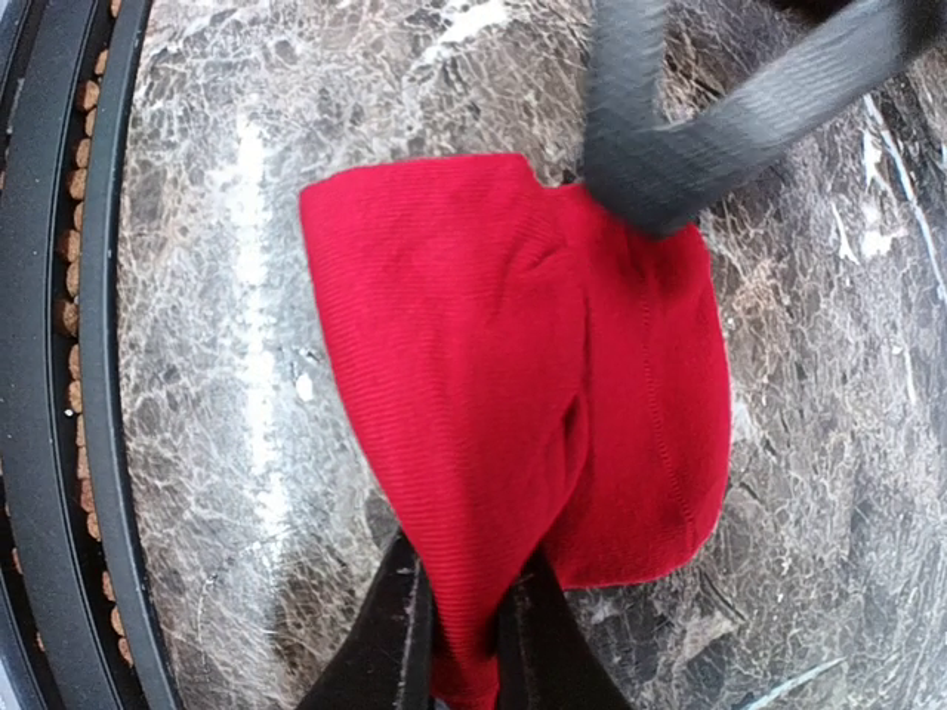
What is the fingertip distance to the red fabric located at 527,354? 3.2 centimetres, roughly.
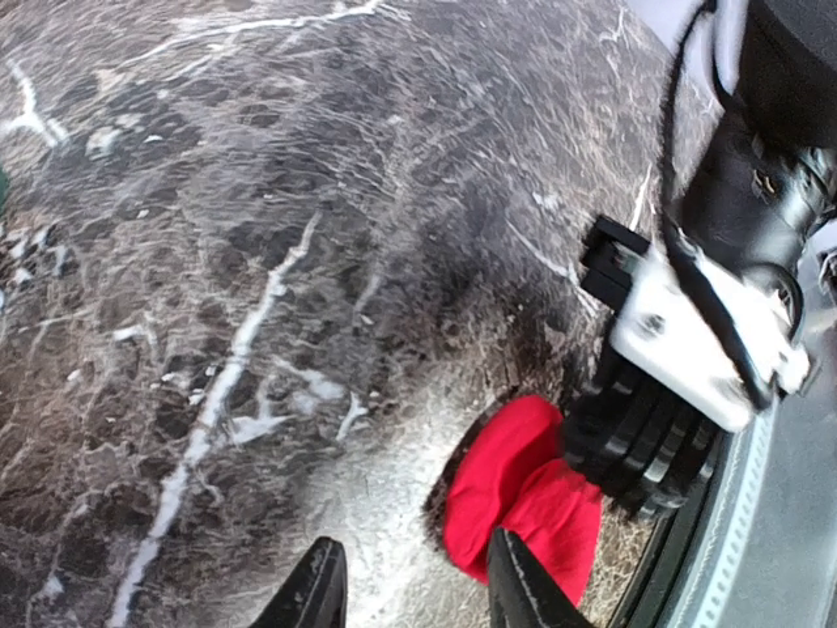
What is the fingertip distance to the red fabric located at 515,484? 8.9 centimetres, roughly.
